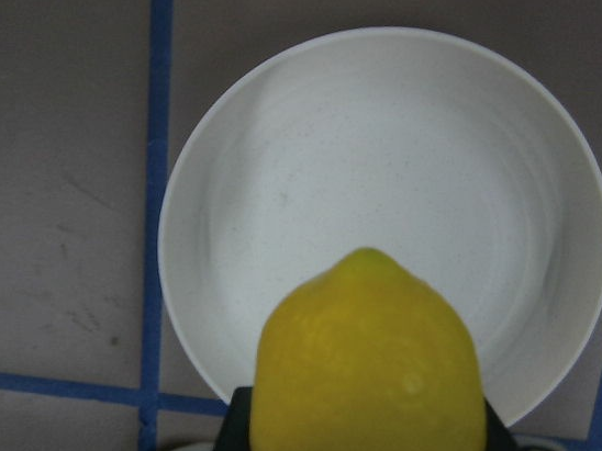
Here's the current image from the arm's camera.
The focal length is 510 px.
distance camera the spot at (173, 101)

23.8 cm

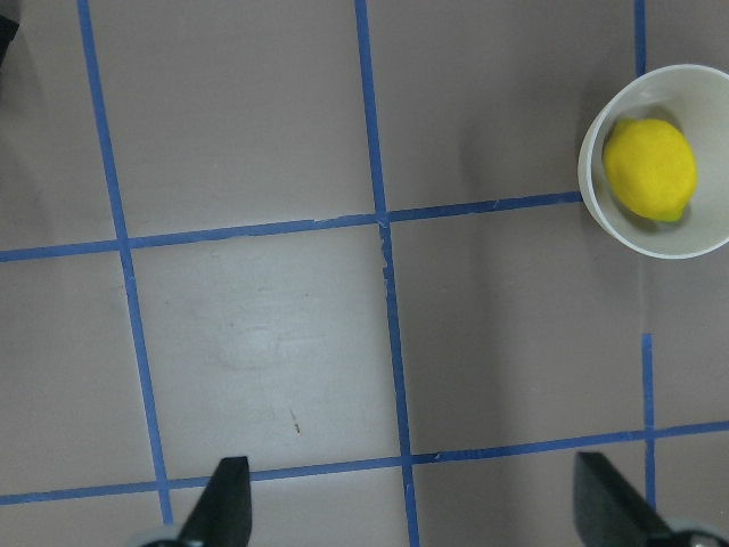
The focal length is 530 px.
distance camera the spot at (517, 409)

53.0 cm

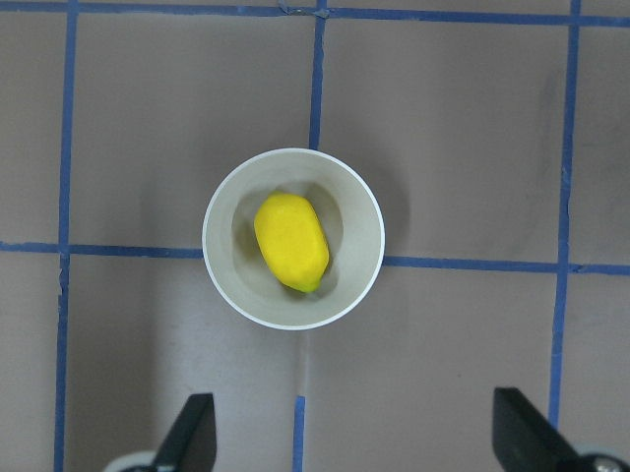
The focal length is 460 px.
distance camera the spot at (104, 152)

45.0 cm

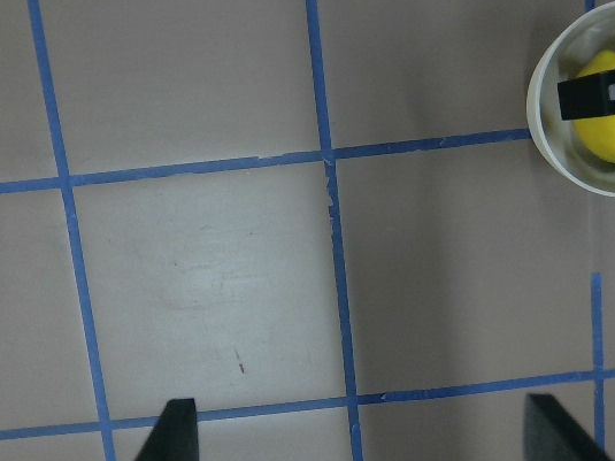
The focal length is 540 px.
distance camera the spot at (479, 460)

55.8 cm

